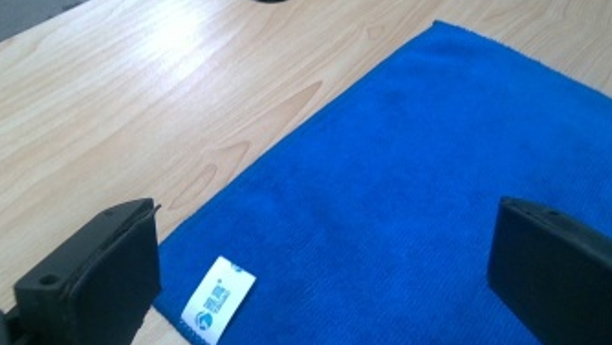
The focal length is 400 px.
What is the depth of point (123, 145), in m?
0.23
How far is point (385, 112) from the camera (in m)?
0.26
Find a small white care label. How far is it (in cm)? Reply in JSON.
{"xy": [228, 281], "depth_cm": 18.3}
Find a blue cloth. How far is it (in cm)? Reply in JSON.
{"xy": [372, 329], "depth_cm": 18.0}
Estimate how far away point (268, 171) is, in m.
0.23
